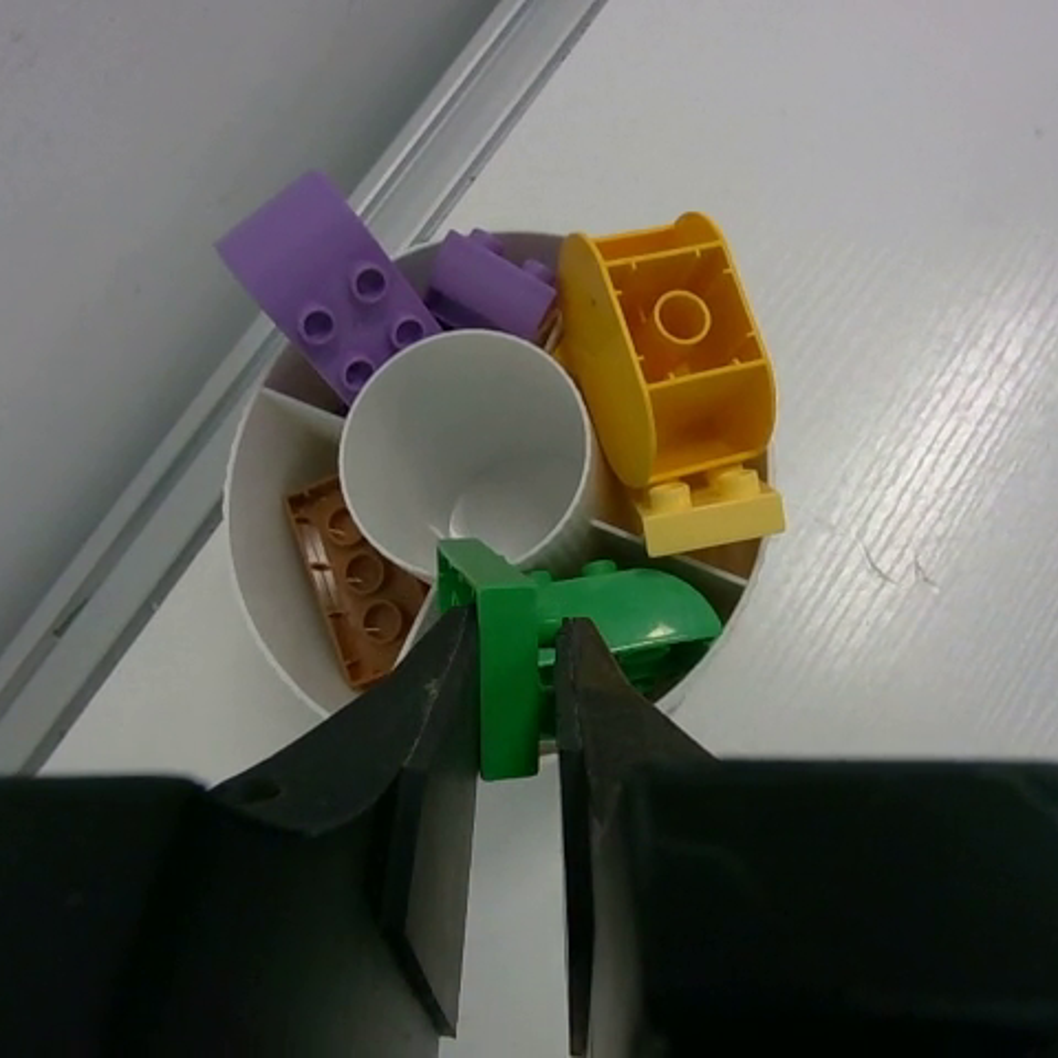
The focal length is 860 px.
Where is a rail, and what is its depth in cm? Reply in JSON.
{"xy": [173, 463], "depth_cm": 37.3}
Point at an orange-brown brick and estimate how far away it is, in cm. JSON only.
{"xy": [349, 585], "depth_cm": 25.0}
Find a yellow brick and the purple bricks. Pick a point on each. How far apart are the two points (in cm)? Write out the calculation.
Yellow brick: pixel (668, 353), depth ≈ 18.8 cm
Purple bricks: pixel (316, 276), depth ≈ 20.0 cm
Offset across the image ≈ 8.3 cm
Depth offset = 20.0 - 18.8 = 1.2 cm
Total distance = √(offset across the image² + depth offset²) = √(8.3² + 1.2²) = 8.4 cm
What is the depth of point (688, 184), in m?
0.339
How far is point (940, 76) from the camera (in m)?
0.332
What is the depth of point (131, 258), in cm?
33.3
